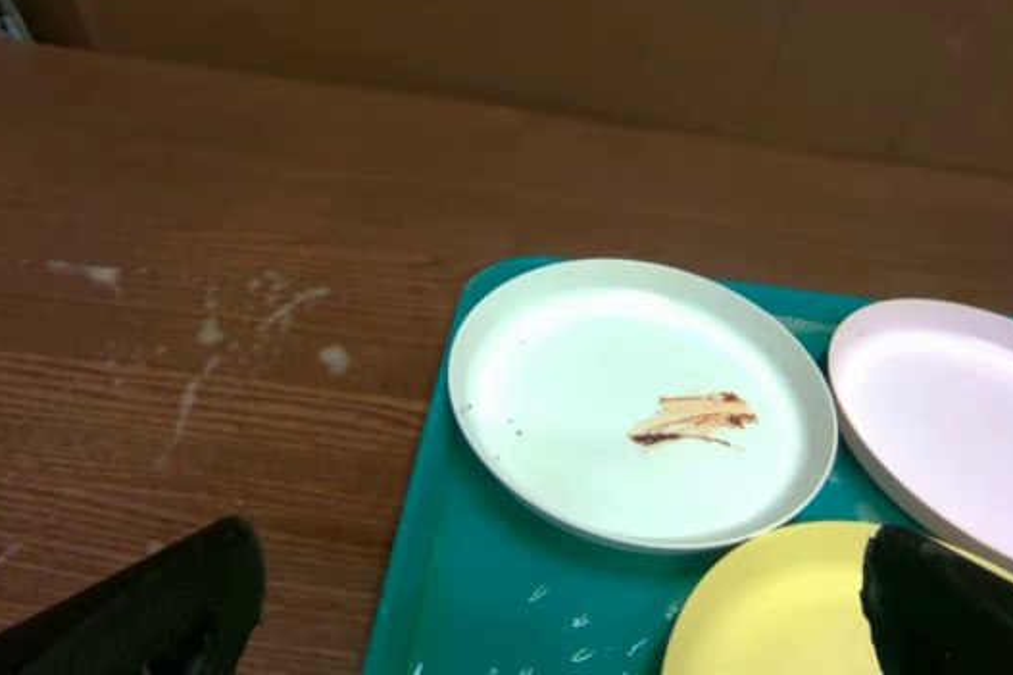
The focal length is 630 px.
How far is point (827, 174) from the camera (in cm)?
55.2
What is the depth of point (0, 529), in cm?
23.2
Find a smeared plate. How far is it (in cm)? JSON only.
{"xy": [614, 350], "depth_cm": 33.9}
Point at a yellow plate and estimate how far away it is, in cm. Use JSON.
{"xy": [773, 616], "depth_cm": 23.1}
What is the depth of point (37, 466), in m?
0.253
